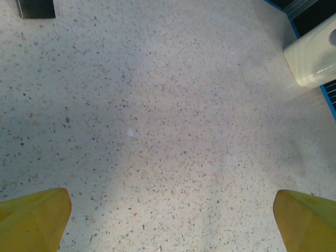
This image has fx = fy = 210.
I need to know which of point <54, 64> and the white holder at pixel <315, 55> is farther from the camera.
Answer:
the white holder at pixel <315, 55>
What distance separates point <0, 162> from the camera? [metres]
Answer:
around 0.155 m
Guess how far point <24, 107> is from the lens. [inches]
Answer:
around 6.9 in
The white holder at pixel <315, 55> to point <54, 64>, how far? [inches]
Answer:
around 22.1 in
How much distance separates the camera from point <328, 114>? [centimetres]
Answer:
around 57.5 cm
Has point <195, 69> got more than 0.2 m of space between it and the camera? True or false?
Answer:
true
